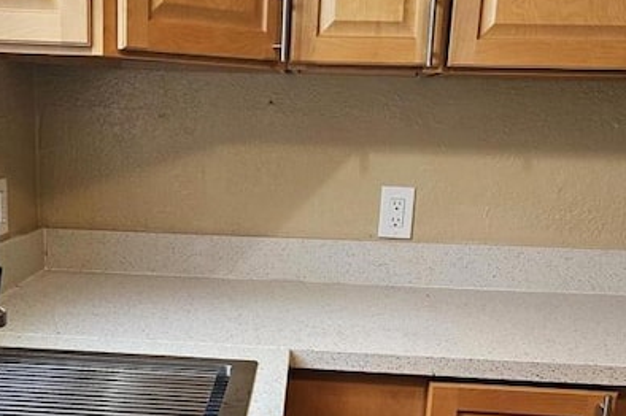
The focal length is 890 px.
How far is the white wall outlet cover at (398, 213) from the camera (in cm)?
203.1
